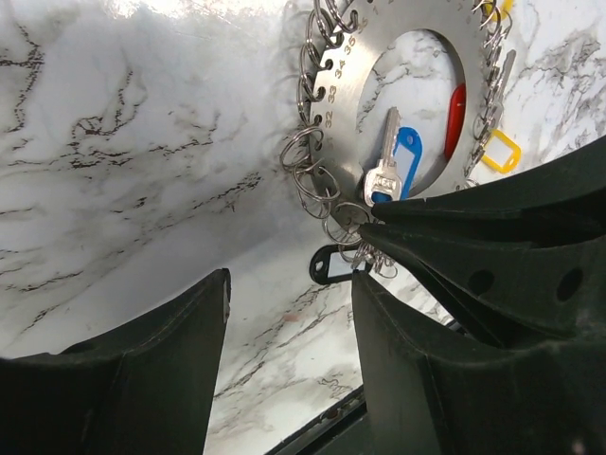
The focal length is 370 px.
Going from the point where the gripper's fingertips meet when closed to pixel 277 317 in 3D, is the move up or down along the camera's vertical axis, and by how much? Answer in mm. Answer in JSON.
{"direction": "down", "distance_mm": 25}

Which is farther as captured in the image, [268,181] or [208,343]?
[268,181]

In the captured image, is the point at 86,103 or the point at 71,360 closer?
the point at 71,360

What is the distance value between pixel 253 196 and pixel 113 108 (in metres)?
0.062

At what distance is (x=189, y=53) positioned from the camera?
125mm

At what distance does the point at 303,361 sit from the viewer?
8.61 inches

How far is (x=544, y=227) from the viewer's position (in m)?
0.110

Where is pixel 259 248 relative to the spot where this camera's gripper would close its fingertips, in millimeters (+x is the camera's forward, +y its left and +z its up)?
(22, 15, 11)

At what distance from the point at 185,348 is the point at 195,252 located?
64 mm

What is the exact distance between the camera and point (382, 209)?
17.3 cm

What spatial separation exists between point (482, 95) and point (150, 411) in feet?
0.780

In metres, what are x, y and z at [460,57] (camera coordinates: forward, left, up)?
(0.203, -0.086, 0.096)

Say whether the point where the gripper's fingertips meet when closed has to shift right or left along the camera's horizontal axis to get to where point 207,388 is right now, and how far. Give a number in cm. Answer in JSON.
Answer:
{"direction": "left", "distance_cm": 2.4}

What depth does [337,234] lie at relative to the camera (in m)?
0.199

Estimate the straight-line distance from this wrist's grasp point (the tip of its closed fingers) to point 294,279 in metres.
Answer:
0.042

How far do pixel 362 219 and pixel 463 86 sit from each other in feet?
0.339

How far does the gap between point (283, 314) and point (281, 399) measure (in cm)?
6.1

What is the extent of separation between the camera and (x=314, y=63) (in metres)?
0.155

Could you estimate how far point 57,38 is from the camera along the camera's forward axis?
0.339 feet

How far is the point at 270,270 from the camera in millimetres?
179

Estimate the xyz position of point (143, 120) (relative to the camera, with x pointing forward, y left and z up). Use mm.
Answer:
(124, 54, 37)

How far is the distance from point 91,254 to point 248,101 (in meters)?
0.080

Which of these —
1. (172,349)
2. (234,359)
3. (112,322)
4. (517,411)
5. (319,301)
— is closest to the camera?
(517,411)

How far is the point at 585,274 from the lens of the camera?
2.96 inches

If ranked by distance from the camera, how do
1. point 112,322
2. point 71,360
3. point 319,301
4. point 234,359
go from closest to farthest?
1. point 71,360
2. point 112,322
3. point 234,359
4. point 319,301

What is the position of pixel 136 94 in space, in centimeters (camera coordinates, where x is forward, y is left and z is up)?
(12.0, 5.5, 4.5)

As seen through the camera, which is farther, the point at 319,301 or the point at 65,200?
the point at 319,301
